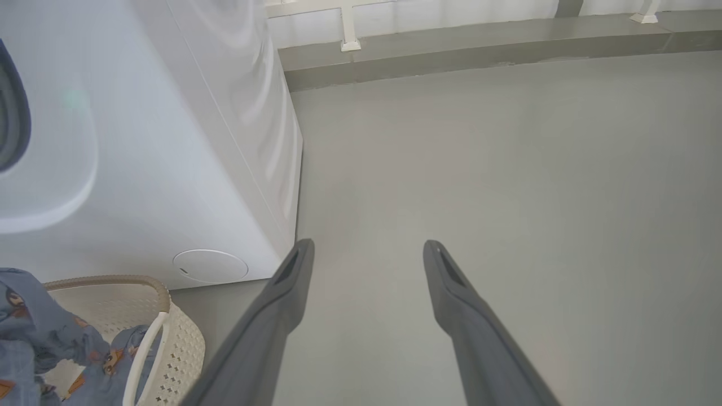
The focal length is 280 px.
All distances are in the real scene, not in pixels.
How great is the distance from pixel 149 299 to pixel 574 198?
78.7 cm

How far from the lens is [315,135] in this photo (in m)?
0.80

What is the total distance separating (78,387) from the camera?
0.39 m

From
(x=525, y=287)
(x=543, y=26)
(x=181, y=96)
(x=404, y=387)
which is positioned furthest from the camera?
(x=543, y=26)

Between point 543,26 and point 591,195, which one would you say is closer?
point 591,195

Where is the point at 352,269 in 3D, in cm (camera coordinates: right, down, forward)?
(-1.2, 8.1, 51.5)

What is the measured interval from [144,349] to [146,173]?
19.0cm

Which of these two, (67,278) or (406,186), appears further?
(406,186)

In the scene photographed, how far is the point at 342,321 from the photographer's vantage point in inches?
17.94

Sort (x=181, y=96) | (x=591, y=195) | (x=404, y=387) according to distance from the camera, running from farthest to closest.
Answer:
(x=591, y=195)
(x=404, y=387)
(x=181, y=96)

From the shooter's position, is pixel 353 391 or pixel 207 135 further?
pixel 353 391

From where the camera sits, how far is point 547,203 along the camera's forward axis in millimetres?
563

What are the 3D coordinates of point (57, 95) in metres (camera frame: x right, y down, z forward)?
(-0.278, -0.121, 0.245)

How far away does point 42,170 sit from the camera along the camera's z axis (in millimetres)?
304

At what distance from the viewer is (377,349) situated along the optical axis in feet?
1.39

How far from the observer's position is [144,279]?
374 mm

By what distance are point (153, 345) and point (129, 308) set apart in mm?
143

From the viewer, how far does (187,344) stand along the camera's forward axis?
38.2cm

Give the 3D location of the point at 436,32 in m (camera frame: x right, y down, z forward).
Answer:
(0.293, -0.732, 1.043)

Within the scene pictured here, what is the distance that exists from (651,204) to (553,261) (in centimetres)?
27.7

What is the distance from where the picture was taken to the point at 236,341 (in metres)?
0.07

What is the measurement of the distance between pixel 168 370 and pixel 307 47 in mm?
1123

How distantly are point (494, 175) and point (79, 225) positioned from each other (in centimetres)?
73.0
